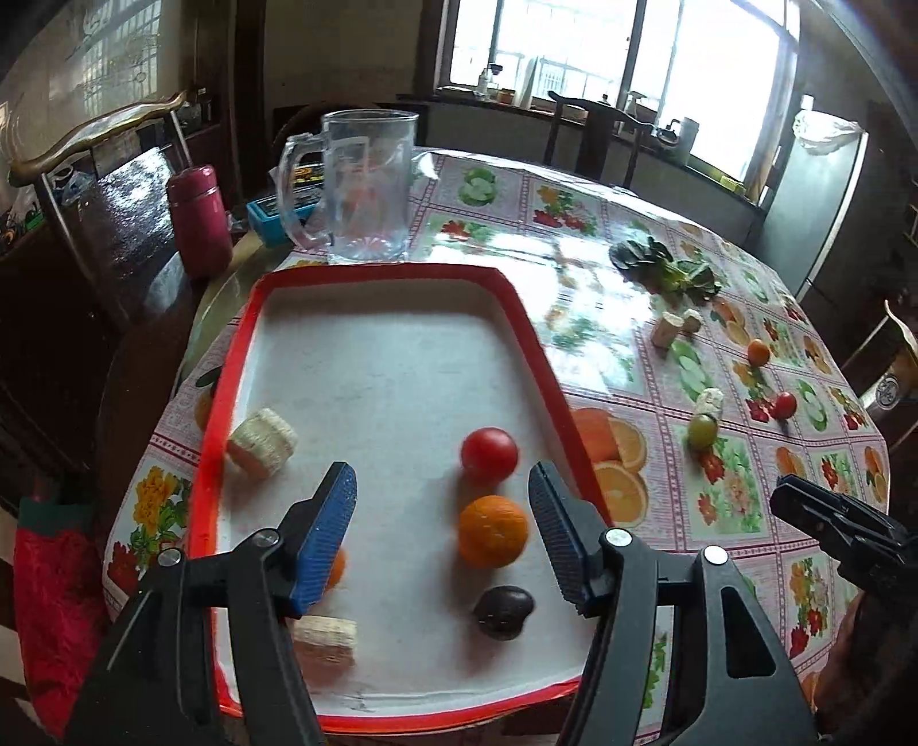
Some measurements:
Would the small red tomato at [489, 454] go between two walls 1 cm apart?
nope
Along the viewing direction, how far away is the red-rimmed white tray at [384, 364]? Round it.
approx. 25 cm
